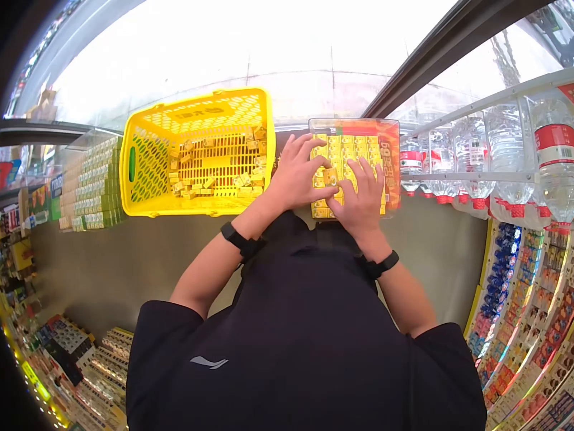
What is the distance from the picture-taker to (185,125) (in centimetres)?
65.0

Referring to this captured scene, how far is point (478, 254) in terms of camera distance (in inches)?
51.32

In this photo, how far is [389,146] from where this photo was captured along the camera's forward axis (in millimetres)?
645

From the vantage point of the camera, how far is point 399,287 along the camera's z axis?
0.35 meters

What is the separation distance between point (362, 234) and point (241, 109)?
18.28 inches

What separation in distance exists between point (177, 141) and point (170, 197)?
21.8 centimetres

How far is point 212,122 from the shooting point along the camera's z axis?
0.65m

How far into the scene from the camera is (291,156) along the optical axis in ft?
1.32

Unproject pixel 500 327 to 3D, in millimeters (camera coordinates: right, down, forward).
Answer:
(1526, 833, 871)

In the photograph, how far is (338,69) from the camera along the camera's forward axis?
1225mm

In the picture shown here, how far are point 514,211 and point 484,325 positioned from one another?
1444mm

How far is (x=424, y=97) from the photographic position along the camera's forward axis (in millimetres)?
1058

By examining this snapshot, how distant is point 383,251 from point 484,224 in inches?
61.03

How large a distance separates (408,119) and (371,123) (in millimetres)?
793

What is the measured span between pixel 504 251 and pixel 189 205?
1.91 m

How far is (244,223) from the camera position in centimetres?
37.5

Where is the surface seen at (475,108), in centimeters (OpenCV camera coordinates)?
(55.3, -34.3, 42.5)

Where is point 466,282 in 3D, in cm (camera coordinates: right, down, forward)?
(158.5, 59.6, 142.1)
